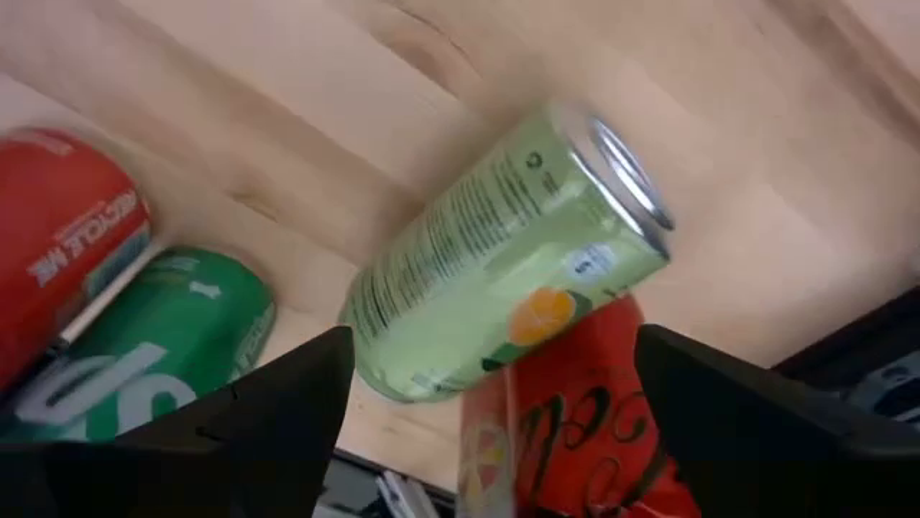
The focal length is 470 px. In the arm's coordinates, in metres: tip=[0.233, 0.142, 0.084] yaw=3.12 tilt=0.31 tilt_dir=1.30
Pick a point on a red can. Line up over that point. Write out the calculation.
Red can: pixel (595, 469)
Spot straight below the gripper: (502, 259)
Offset right in the picture: about 0.032 m
Offset up in the picture: about -0.058 m
Picture right, in the arm's axes = (cos(yaw), sin(yaw)) = (cos(3.12), sin(3.12)) = (-1.000, 0.022)
Picture up, in the arm's axes = (-sin(yaw), cos(yaw)) = (-0.022, -1.000)
Move = offset right * picture right + offset up * picture up = 0.032 * (-1.000, 0.022) + (-0.058) * (-0.022, -1.000) = (-0.031, 0.059) m
Target = tip + move = (0.233, 0.142) + (-0.031, 0.059) = (0.202, 0.201) m
Length of the move = sqrt((-0.031)^2 + 0.059^2) = 0.067 m
Lined up before moving (within 0.02 m)? 0.067 >= 0.02, so no
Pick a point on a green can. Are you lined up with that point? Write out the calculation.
Green can: pixel (174, 340)
Spot straight below the gripper: (502, 259)
Offset right in the picture: about -0.119 m
Offset up in the picture: about -0.048 m
Picture right, in the arm's axes = (cos(yaw), sin(yaw)) = (cos(3.12), sin(3.12)) = (-1.000, 0.022)
Picture up, in the arm's axes = (-sin(yaw), cos(yaw)) = (-0.022, -1.000)
Move = offset right * picture right + offset up * picture up = -0.119 * (-1.000, 0.022) + (-0.048) * (-0.022, -1.000) = (0.120, 0.045) m
Target = tip + move = (0.233, 0.142) + (0.120, 0.045) = (0.353, 0.187) m
Length of the move = sqrt(0.120^2 + 0.045^2) = 0.128 m
Lined up (within 0.02 m)? 0.128 >= 0.02, so no
